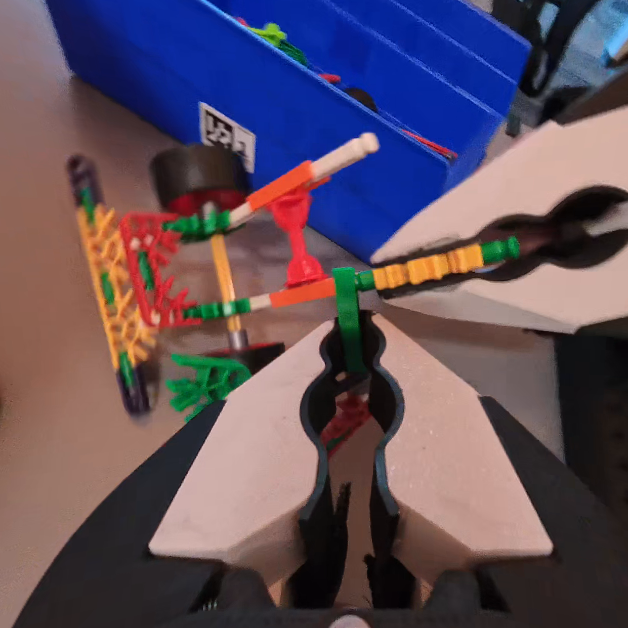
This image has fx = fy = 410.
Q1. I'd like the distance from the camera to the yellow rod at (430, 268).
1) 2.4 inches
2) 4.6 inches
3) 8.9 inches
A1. 2

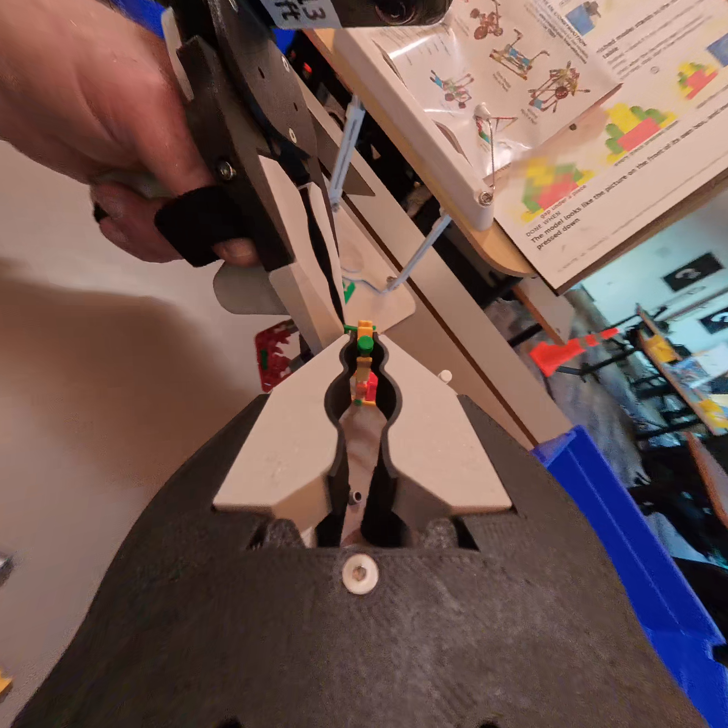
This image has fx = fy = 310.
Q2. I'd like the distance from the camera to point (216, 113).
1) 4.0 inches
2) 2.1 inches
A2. 1

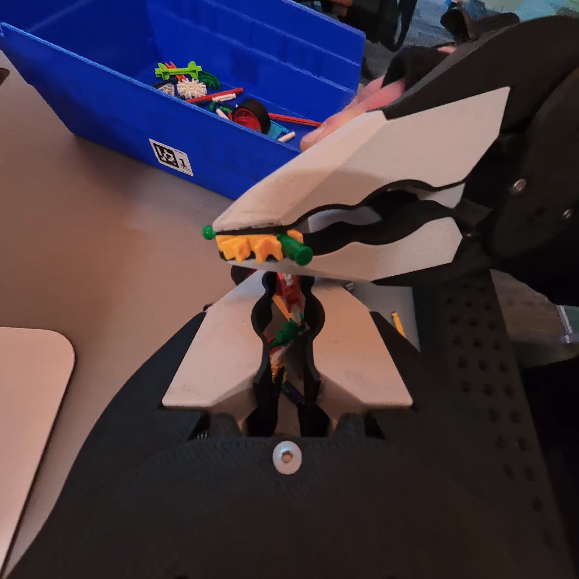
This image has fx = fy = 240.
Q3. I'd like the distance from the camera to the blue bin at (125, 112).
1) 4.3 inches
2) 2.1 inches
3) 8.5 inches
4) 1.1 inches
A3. 3

